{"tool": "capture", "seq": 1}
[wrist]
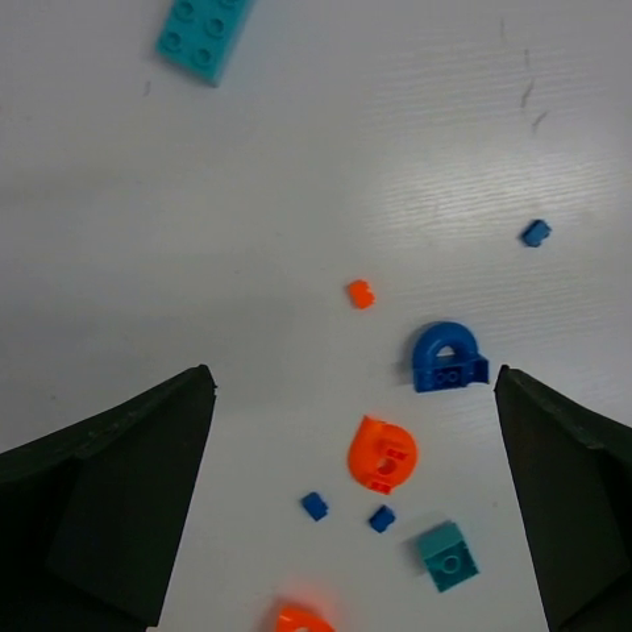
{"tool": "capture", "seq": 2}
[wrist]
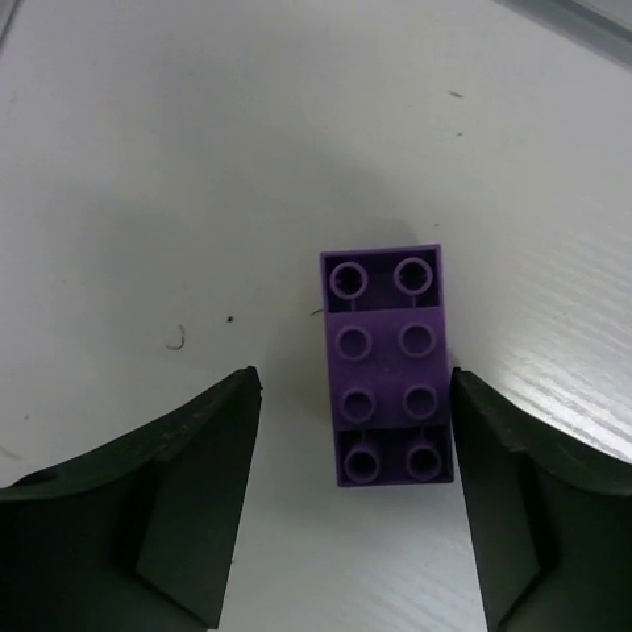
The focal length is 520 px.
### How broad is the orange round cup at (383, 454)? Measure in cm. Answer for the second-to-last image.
4.7 centimeters

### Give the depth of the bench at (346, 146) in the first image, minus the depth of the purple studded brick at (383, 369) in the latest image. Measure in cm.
16.5 centimeters

